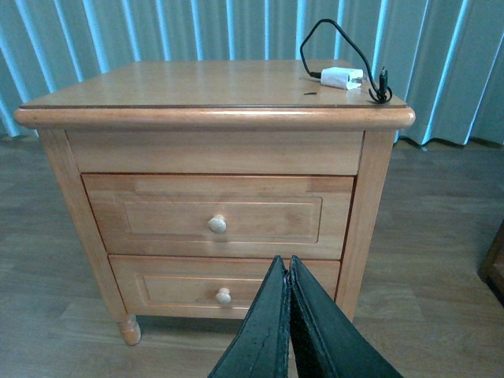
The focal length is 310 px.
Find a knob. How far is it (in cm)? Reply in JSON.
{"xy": [217, 224], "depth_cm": 43.8}
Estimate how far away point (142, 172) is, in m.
0.42
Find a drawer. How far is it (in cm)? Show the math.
Pixel: (147, 214)
Endpoints: (95, 214), (347, 218)
Apparent size = √((347 − 95)² + (218 − 214)²) = 252 px
True size ≈ 36.6 cm
Distance = focal length × true size ÷ apparent size = 310 × 36.6 ÷ 252 = 45.0 cm
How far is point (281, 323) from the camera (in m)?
0.07
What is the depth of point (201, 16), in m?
1.26
